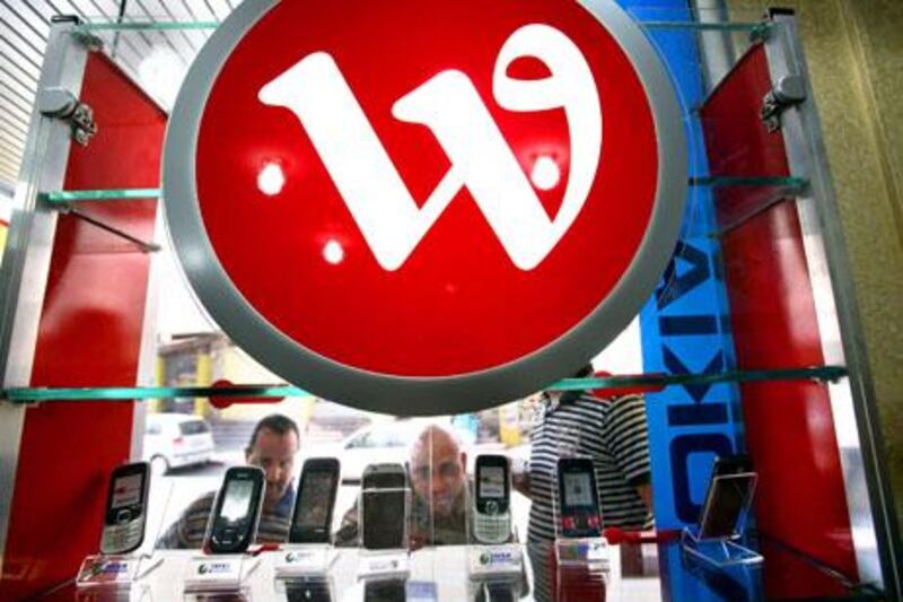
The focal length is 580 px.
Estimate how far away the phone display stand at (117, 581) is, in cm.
83.9
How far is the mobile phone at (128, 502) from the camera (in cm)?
87.0
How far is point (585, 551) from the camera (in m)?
0.874
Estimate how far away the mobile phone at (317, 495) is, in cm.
91.3
